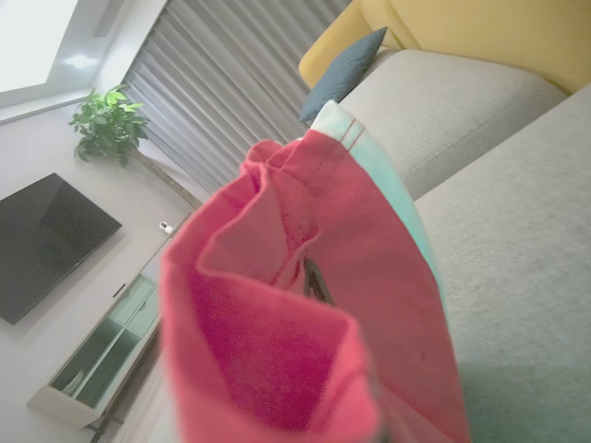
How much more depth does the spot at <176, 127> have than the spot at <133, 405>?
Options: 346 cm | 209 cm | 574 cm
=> 209 cm
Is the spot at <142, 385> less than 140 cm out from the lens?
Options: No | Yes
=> No
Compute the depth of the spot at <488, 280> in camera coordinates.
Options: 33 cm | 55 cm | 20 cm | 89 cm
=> 20 cm
